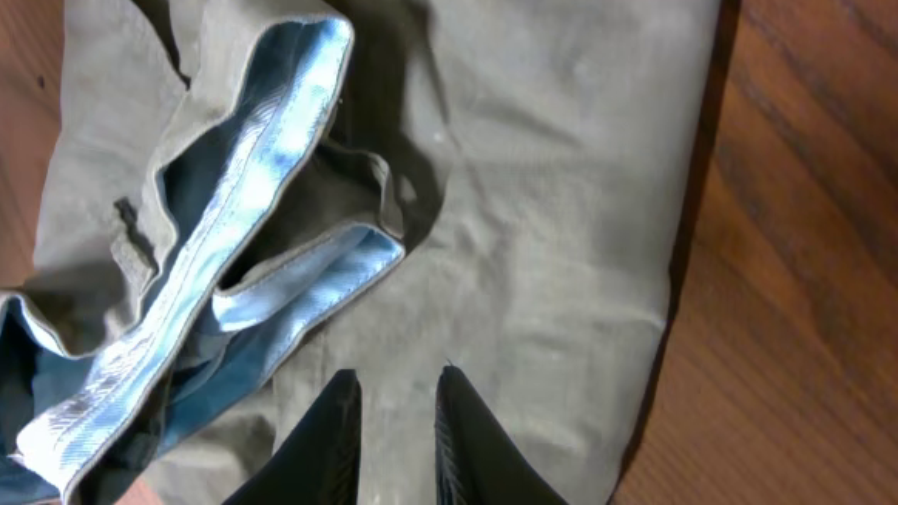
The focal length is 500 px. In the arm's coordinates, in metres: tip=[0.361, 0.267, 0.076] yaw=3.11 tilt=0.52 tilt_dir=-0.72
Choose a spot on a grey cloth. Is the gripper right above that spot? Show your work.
Grey cloth: at (499, 159)
Spot straight below the gripper: (500, 303)
Error right in the image: about -0.002 m
Error up in the image: about 0.049 m
Image right, in the arm's axes = (cos(yaw), sin(yaw)) = (cos(3.11), sin(3.11)) = (-1.000, 0.032)
Image up, in the arm's axes = (-sin(yaw), cos(yaw)) = (-0.032, -1.000)
Move = error right * image right + error up * image up = -0.002 * (-1.000, 0.032) + 0.049 * (-0.032, -1.000) = (0.000, -0.049) m
Goal = tip + move = (0.361, 0.267) + (0.000, -0.049) = (0.361, 0.218) m
Distance to move = sqrt(0.000^2 + (-0.049)^2) = 0.049 m
Lined up (within 0.02 m)? 0.049 >= 0.02, so no
